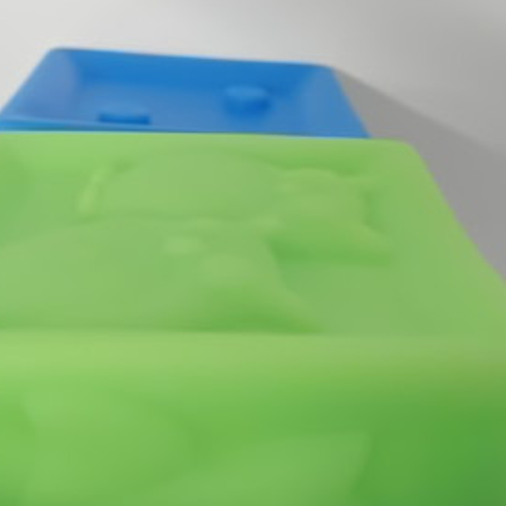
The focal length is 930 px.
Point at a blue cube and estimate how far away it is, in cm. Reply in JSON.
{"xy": [82, 89], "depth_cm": 15.6}
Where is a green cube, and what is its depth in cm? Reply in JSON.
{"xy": [139, 357], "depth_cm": 6.9}
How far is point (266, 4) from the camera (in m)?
0.17
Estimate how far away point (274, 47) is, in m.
0.17
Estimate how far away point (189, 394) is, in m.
0.07
